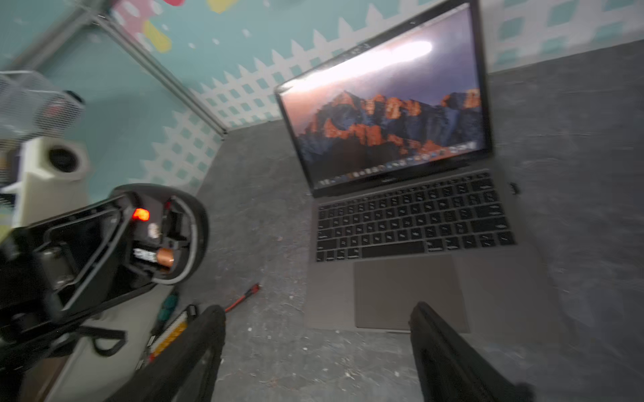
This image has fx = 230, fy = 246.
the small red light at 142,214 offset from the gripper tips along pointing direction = 3.0 inches.
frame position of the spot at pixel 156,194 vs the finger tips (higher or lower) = Higher.
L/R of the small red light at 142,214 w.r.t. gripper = Left.
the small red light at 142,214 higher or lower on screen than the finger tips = Higher.
